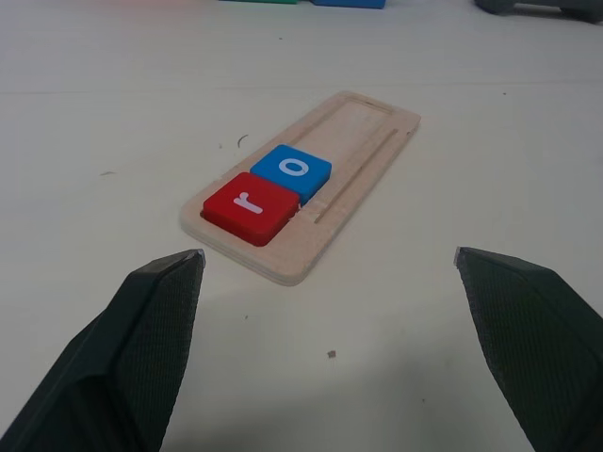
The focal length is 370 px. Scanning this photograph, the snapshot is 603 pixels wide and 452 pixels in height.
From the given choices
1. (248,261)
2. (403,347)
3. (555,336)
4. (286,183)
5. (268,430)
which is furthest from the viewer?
(286,183)

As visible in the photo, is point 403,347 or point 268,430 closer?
point 268,430

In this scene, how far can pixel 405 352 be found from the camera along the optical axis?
12.1 centimetres

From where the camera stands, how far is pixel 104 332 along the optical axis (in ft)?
0.206

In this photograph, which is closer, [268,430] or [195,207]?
[268,430]

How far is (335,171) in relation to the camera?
0.189 metres

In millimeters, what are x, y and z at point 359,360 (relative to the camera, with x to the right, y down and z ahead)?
(19, 42, 119)

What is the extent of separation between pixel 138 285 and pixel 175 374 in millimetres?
22

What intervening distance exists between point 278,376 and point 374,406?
30mm

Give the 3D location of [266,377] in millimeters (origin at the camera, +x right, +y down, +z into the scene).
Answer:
(-11, 44, 111)

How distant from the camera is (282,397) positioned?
4.26 inches

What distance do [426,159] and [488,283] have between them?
13.7 cm

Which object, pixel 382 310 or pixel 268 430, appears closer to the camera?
pixel 268 430

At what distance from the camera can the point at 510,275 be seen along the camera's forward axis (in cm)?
7.9

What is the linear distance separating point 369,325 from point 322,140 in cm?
11.9

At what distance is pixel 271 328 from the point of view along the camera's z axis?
124 mm

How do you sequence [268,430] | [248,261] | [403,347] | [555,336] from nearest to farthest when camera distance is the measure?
[555,336], [268,430], [403,347], [248,261]

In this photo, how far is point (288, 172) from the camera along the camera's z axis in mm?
177

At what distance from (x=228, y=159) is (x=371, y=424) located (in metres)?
0.141

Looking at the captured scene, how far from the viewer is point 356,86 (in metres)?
0.275

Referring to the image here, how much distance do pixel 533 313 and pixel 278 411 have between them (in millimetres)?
71

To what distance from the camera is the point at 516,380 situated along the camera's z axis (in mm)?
77

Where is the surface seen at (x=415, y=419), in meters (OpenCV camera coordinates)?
(0.033, 0.055, 0.106)
